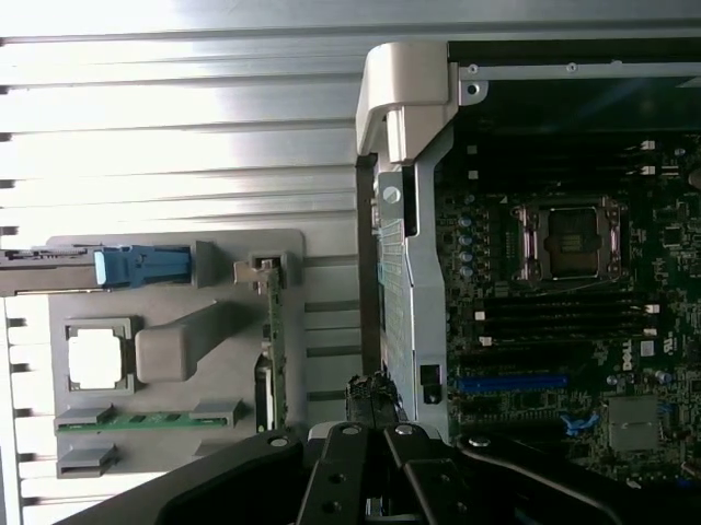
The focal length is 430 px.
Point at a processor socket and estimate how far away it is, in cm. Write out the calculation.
Position in the image: (571, 235)
Edge pixels: (521, 240), (618, 237)
Apparent span = √((618 - 521)² + (240 - 237)²) = 97 px
Real span ≈ 8.5 cm
Depth = focal length × real span / apparent span = 430 × 8.5 / 97 = 37.7 cm
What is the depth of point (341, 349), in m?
0.381
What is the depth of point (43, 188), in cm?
37.1
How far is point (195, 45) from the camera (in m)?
0.369
